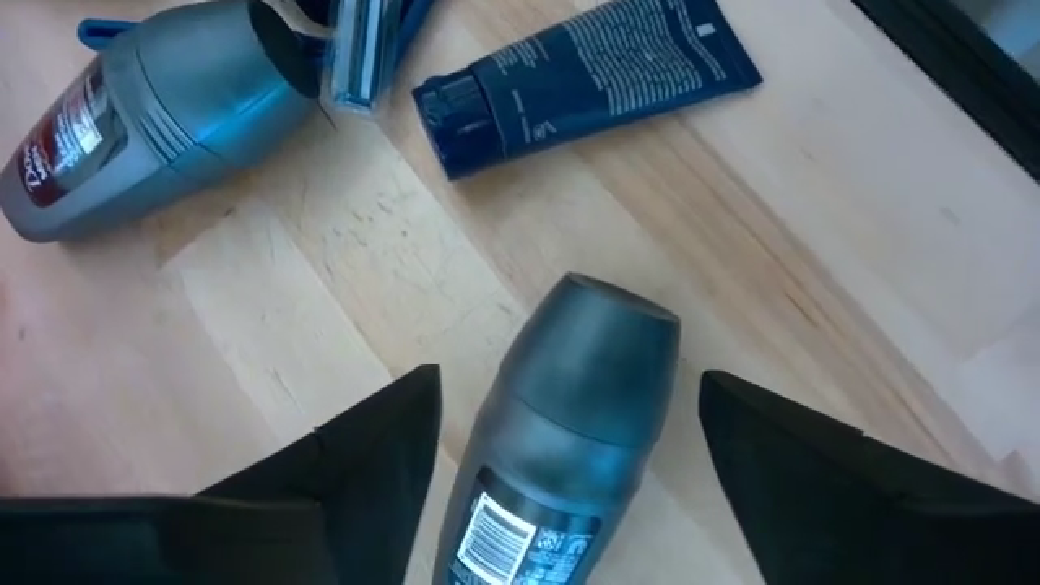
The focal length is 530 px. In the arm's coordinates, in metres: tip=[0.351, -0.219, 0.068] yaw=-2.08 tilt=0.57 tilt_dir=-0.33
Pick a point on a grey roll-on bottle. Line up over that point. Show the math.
Grey roll-on bottle: at (572, 415)
Going straight down, the gripper lands at: (574, 390)
Offset right in the picture ~ 0.000 m
Offset up in the picture ~ -0.006 m
Picture right, in the arm's axes = (cos(yaw), sin(yaw)) = (cos(-2.08), sin(-2.08)) = (-0.487, -0.873)
Picture up, in the arm's axes = (-sin(yaw), cos(yaw)) = (0.873, -0.487)
Move = offset right * picture right + offset up * picture up = 0.000 * (-0.487, -0.873) + (-0.006) * (0.873, -0.487) = (-0.005, 0.003) m
Target = tip + move = (0.351, -0.219) + (-0.005, 0.003) = (0.346, -0.216) m
Length of the move = sqrt((-0.005)**2 + 0.003**2) = 0.006 m
Already lined up (within 0.02 m)? 0.006 < 0.02, so yes
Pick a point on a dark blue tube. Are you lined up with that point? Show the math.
Dark blue tube: at (585, 82)
Going straight down, the gripper lands at: (574, 390)
Offset right in the picture ~ 0.005 m
Offset up in the picture ~ 0.088 m
Picture right, in the arm's axes = (cos(yaw), sin(yaw)) = (cos(-2.08), sin(-2.08)) = (-0.487, -0.873)
Picture up, in the arm's axes = (-sin(yaw), cos(yaw)) = (0.873, -0.487)
Move = offset right * picture right + offset up * picture up = 0.005 * (-0.487, -0.873) + 0.088 * (0.873, -0.487) = (0.074, -0.047) m
Target = tip + move = (0.351, -0.219) + (0.074, -0.047) = (0.425, -0.266) m
Length of the move = sqrt(0.074**2 + (-0.047)**2) = 0.088 m
Lined up (within 0.02 m)? 0.088 >= 0.02, so no
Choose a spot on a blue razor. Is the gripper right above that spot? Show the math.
Blue razor: at (366, 49)
Going straight down, the gripper lands at: (574, 390)
Offset right in the picture ~ -0.061 m
Offset up in the picture ~ 0.103 m
Picture right, in the arm's axes = (cos(yaw), sin(yaw)) = (cos(-2.08), sin(-2.08)) = (-0.487, -0.873)
Picture up, in the arm's axes = (-sin(yaw), cos(yaw)) = (0.873, -0.487)
Move = offset right * picture right + offset up * picture up = -0.061 * (-0.487, -0.873) + 0.103 * (0.873, -0.487) = (0.120, 0.003) m
Target = tip + move = (0.351, -0.219) + (0.120, 0.003) = (0.471, -0.216) m
Length of the move = sqrt(0.120**2 + 0.003**2) = 0.120 m
Lined up (within 0.02 m)? 0.120 >= 0.02, so no
